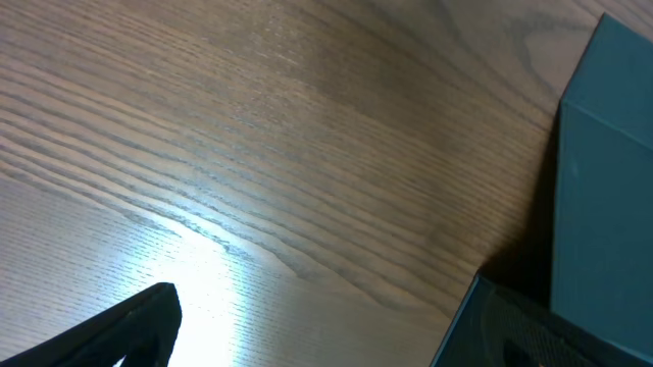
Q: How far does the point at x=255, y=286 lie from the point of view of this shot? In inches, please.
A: Looks like 10.6 in.
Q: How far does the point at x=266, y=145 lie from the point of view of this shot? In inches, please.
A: Looks like 10.0 in.
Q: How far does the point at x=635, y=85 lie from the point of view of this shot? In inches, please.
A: Looks like 11.3 in.
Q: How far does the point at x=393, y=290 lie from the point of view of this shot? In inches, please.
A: Looks like 11.2 in.
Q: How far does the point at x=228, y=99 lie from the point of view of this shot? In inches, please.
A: Looks like 9.6 in.
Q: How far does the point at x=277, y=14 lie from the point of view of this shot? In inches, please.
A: Looks like 9.5 in.
